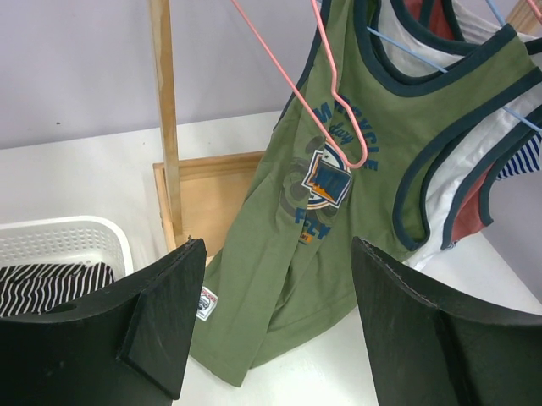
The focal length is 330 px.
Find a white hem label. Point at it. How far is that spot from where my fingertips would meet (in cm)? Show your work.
Where the fingertips would meet: pixel (277, 246), depth ≈ 14.9 cm
White hem label: pixel (207, 304), depth ≈ 51.3 cm
Forward = object depth - fingertip depth = 51.3 - 14.9 = 36.4 cm
Right of the fingertips ≈ -10.7 cm
Down from the fingertips ≈ 13.8 cm
Total distance = sqrt(forward^2 + right^2 + down^2) = sqrt(36.4^2 + (-10.7)^2 + 13.8^2) = 40.4 cm
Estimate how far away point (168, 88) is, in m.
0.364
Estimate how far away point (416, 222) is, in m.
0.498
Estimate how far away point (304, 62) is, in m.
0.811
